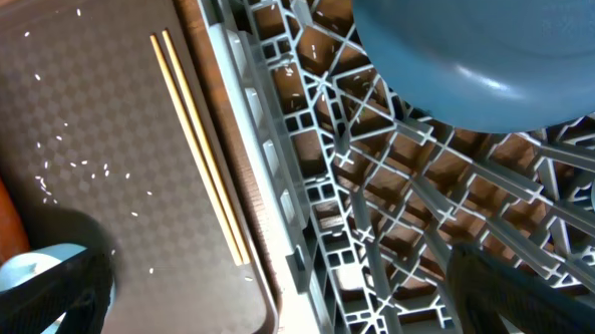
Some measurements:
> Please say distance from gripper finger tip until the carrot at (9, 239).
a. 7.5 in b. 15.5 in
b. 15.5 in
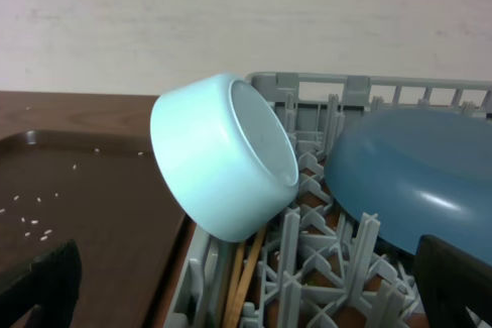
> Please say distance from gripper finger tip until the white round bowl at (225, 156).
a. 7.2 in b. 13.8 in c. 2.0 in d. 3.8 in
d. 3.8 in
